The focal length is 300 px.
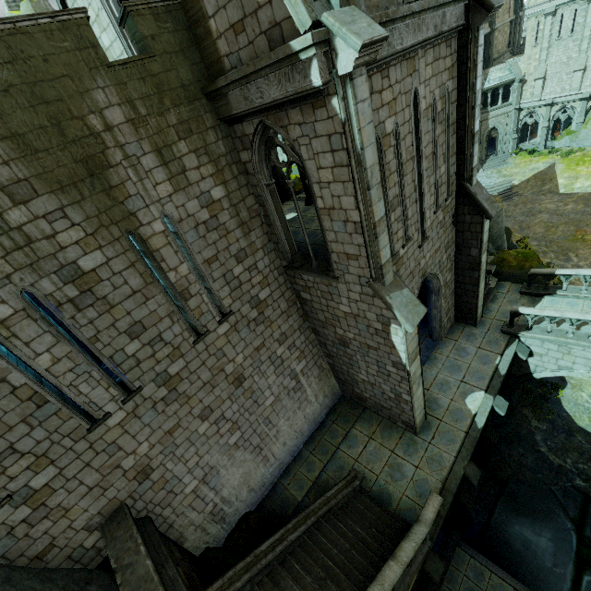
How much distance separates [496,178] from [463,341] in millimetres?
32829

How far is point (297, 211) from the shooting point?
859 cm

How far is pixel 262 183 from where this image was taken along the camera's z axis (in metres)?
8.62

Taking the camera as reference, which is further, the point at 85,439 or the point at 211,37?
the point at 85,439

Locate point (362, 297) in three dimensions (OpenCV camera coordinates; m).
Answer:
(1.98, 0.07, 8.73)

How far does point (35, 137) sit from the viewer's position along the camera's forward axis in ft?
17.9

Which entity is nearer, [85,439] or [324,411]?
[85,439]

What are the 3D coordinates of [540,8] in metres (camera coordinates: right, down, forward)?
(26.24, -30.69, 31.62)

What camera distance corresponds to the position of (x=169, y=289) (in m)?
8.11

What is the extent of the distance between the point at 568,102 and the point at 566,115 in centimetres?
147

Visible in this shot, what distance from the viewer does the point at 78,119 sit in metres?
5.83

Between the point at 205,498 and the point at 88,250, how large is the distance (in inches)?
336

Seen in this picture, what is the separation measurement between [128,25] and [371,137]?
5.68 metres

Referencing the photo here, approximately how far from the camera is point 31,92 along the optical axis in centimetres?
531

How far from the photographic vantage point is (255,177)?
862 cm

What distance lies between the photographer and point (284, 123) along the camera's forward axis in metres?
6.75

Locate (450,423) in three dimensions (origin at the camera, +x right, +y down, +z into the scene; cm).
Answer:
(612, 506, 1170)

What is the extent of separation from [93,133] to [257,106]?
3447mm

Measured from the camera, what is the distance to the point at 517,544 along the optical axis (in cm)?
1314

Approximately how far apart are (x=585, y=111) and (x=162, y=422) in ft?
168

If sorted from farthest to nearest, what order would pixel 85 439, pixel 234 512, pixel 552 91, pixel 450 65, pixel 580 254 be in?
pixel 552 91 → pixel 580 254 → pixel 234 512 → pixel 450 65 → pixel 85 439

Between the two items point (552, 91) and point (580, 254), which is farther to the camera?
point (552, 91)

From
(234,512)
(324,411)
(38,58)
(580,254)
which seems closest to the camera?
(38,58)
